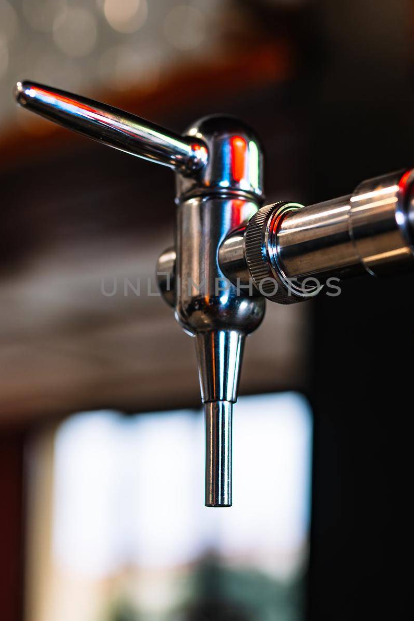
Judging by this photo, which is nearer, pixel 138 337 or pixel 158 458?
pixel 138 337

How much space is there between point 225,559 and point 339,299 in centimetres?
387

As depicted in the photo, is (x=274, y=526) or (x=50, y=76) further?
(x=274, y=526)

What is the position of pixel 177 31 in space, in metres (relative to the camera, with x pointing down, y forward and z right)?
(-0.40, 1.33, -0.04)

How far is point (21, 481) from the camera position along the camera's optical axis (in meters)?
4.94

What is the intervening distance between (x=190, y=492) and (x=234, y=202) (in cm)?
432

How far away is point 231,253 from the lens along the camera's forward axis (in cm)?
33

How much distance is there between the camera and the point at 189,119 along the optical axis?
1.12 metres

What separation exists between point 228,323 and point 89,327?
7.59 ft

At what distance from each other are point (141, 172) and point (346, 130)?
366 mm

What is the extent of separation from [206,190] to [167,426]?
13.9 ft

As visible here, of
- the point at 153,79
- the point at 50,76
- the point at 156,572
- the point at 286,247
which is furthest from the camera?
the point at 156,572

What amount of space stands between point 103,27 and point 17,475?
386cm

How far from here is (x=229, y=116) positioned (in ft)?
1.18

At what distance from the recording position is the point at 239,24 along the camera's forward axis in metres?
1.09

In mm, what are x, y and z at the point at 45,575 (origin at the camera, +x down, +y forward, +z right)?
(1345, 4858, -818)

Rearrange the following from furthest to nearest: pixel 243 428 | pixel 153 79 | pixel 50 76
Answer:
pixel 243 428 → pixel 50 76 → pixel 153 79

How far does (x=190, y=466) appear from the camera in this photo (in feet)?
14.9

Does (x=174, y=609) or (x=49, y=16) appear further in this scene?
(x=174, y=609)

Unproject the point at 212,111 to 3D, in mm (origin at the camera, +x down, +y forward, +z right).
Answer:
(-230, 1091, 6)

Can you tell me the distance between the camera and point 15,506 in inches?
194

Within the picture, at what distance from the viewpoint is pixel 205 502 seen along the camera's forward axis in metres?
0.33

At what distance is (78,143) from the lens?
1.17 m
